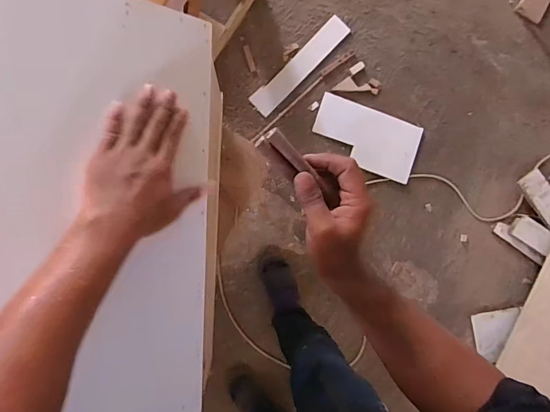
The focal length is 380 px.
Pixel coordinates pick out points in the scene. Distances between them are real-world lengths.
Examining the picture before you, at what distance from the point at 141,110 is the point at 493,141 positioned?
141.2 centimetres

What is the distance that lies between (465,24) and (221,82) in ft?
3.143

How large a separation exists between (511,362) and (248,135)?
1.207 metres

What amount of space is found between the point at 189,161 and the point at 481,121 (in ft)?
4.403

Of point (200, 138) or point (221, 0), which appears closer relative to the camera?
point (200, 138)

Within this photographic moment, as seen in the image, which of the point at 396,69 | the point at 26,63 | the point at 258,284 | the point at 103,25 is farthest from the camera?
the point at 396,69

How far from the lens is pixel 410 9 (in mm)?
1581

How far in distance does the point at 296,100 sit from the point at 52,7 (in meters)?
1.054

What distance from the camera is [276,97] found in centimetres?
140.3

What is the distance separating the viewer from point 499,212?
55.87 inches

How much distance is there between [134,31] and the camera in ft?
1.509

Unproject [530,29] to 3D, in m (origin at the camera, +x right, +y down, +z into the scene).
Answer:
(0.966, -0.667, 1.450)

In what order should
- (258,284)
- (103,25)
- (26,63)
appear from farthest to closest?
(258,284) > (103,25) > (26,63)

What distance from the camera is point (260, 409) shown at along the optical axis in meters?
1.261

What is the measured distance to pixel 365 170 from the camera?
1420mm

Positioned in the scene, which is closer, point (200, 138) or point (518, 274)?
point (200, 138)

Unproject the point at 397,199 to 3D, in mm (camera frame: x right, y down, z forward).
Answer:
(457, -25, 1427)

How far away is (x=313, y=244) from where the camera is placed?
388mm

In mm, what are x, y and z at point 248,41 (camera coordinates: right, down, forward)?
(-102, -622, 1453)

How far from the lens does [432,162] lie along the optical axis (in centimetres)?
150.4

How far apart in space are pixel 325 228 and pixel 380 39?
4.298 feet

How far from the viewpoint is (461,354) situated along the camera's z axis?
1.263ft

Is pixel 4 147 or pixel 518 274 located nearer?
pixel 4 147
